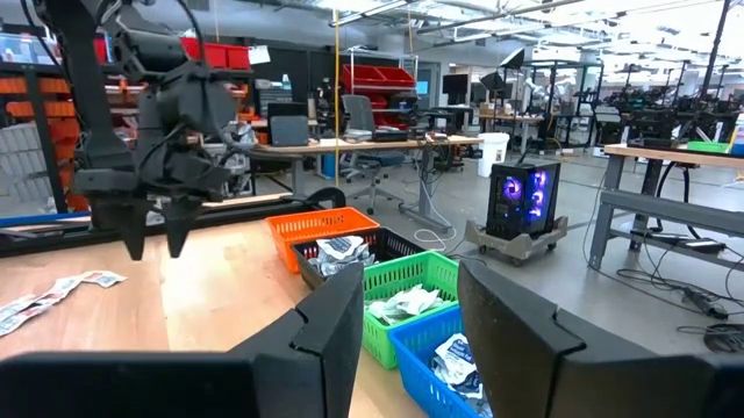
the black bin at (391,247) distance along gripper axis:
406 mm
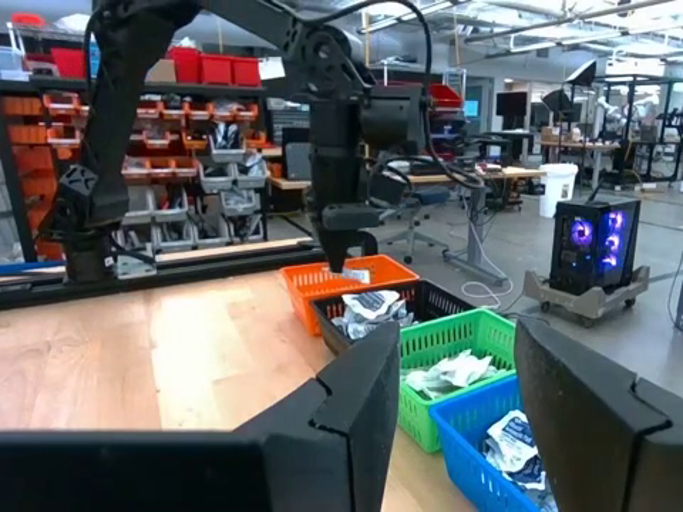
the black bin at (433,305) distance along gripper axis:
405 mm
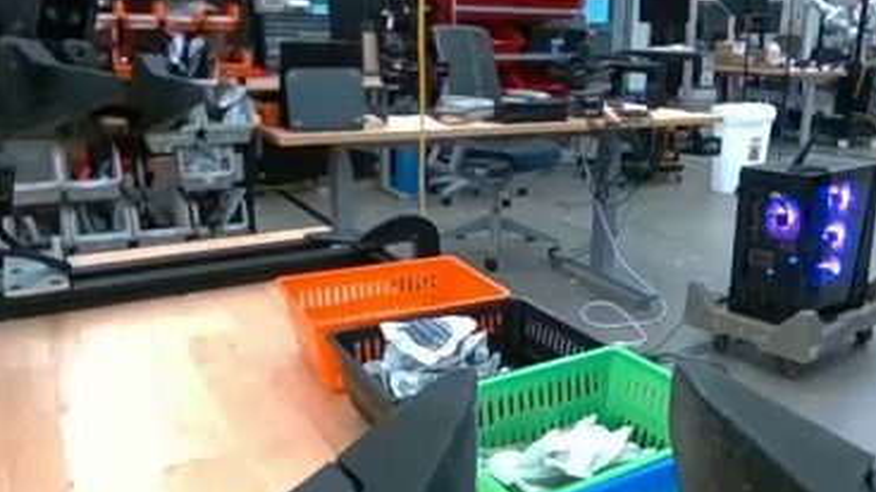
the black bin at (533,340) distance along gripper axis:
405 mm
